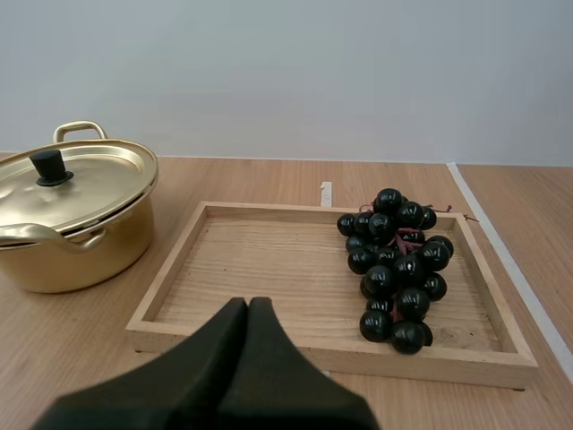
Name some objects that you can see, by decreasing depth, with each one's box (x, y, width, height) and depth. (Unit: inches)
- wooden tray: [127, 202, 410, 187], 12.3 in
- gold pot lid: [0, 122, 158, 111], 11.4 in
- black grape bunch: [338, 188, 116, 166], 10.9 in
- gold pot: [0, 121, 158, 172], 10.4 in

